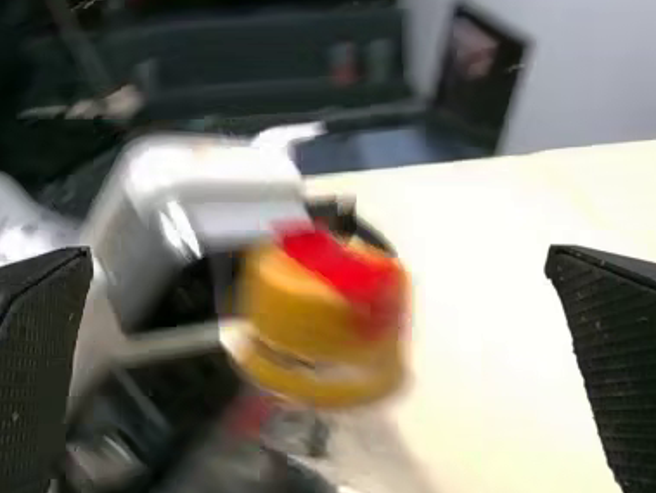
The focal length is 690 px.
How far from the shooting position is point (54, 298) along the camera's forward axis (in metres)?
0.085

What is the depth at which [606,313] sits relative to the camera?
0.091m

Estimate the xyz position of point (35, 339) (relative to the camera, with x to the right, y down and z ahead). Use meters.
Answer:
(-0.034, 0.011, 0.077)

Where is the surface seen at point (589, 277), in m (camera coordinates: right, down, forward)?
(0.034, 0.004, 0.095)

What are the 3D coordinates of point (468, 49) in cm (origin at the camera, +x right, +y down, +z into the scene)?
(19.5, -27.8, 97.4)

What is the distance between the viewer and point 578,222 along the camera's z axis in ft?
1.881

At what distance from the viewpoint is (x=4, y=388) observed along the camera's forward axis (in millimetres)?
68

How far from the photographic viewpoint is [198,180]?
150 millimetres

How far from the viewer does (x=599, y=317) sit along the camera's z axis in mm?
93

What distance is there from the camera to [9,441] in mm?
70

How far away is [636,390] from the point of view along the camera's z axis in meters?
0.088

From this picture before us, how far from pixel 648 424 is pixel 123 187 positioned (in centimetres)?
11.1

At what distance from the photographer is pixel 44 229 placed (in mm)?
234
